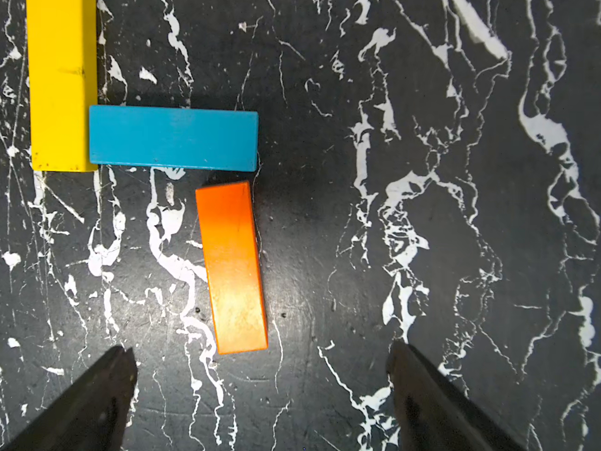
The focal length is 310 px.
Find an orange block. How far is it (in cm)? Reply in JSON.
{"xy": [231, 268], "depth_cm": 17.0}
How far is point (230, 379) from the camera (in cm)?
19.2
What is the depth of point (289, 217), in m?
0.18
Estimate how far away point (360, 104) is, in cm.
17.3
